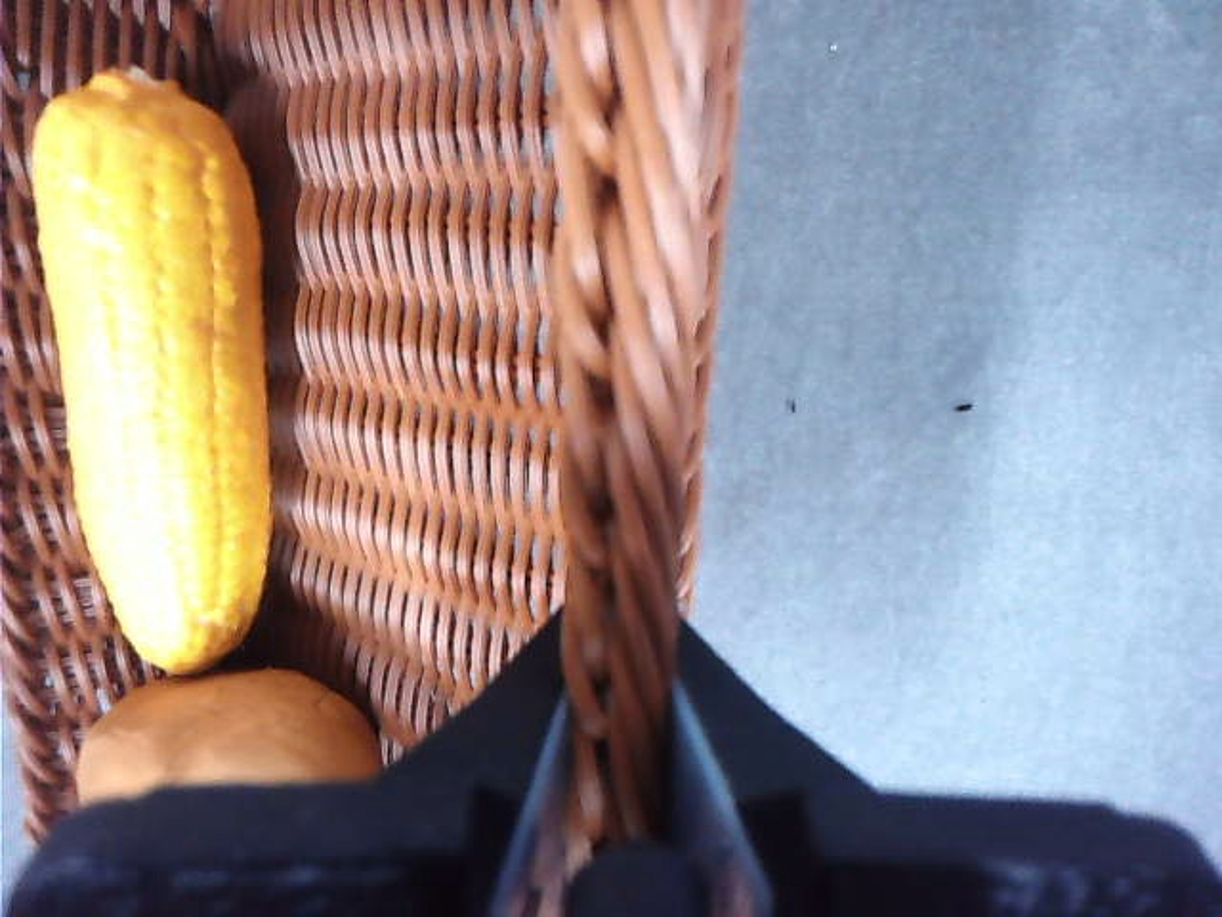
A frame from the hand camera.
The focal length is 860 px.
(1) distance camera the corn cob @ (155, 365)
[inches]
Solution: The z-distance from the camera to the corn cob @ (155, 365) is 7.3 in.
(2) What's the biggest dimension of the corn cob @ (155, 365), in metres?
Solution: In real life, the corn cob @ (155, 365) is about 0.135 m long.
